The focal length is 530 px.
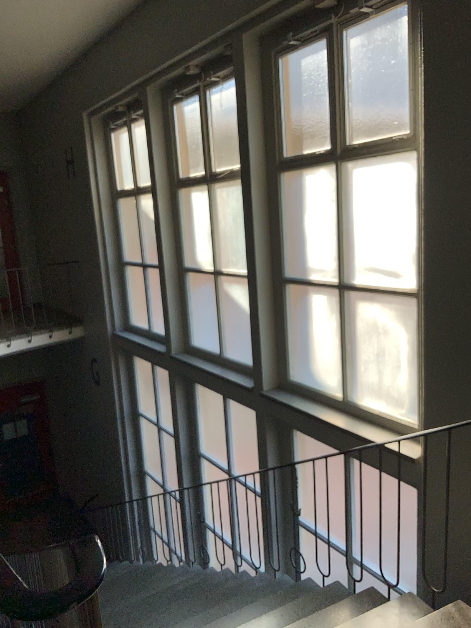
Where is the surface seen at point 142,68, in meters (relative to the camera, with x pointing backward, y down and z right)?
(-4.99, -2.30, -0.89)

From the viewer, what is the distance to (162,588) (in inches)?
174

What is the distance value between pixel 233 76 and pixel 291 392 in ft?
8.25

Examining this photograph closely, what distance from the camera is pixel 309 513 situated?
4.29 metres

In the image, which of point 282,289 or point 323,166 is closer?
point 323,166

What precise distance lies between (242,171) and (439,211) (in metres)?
1.84

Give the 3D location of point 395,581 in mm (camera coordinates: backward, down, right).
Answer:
(-3447, 1756, 1034)

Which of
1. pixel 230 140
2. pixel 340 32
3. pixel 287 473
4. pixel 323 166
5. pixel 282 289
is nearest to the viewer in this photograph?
pixel 340 32

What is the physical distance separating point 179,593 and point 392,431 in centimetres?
228

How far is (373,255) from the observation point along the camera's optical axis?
334cm

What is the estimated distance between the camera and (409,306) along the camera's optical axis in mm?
3189

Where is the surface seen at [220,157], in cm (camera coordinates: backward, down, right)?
(-488, -143, -14)

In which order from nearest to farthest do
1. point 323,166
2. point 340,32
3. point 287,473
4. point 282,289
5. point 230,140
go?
point 340,32
point 323,166
point 282,289
point 287,473
point 230,140

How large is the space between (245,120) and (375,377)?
6.98 ft

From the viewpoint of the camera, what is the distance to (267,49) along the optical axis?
3787 mm

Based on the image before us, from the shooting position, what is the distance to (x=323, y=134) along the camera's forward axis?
3.88 m

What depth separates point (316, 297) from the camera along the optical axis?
391 centimetres

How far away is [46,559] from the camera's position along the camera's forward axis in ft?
9.71

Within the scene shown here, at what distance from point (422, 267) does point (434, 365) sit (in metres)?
0.52

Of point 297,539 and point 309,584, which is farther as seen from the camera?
point 297,539

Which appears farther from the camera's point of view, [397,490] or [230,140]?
[230,140]

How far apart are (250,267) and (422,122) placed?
1.82 meters

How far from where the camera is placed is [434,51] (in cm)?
251
